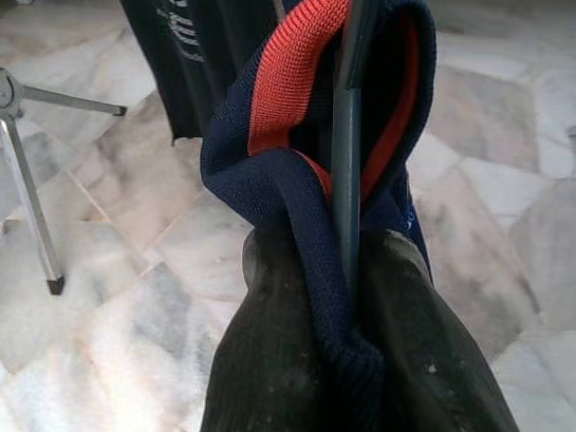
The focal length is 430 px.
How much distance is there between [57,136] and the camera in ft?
3.341

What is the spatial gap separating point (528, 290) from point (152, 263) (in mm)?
722

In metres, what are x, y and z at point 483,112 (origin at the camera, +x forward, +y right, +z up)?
(0.968, 0.450, 0.238)

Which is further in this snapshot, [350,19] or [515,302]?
[515,302]

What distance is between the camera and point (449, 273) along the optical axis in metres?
0.803

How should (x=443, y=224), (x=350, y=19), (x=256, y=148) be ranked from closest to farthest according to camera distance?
(x=350, y=19) < (x=256, y=148) < (x=443, y=224)

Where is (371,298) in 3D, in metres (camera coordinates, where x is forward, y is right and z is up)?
(0.064, 0.013, -0.012)

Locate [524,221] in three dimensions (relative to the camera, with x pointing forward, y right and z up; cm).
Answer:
(84.1, 47.6, -1.1)

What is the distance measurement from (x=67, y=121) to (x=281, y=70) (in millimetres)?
1109

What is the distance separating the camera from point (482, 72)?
3.357ft

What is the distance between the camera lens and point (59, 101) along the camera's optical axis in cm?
83.2

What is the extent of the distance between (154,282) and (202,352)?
0.170m

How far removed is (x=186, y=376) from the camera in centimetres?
74.2

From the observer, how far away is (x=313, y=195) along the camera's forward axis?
73mm

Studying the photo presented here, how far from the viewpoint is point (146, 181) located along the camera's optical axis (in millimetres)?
941

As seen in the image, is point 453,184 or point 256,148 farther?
point 453,184

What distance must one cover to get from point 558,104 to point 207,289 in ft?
2.909

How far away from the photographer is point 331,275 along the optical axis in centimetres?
6.3

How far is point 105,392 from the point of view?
74.1 cm

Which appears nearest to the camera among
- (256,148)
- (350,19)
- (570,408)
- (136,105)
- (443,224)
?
(350,19)

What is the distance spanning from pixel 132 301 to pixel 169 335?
103 mm

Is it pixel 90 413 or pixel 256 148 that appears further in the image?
pixel 90 413

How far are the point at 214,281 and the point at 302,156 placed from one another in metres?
0.764
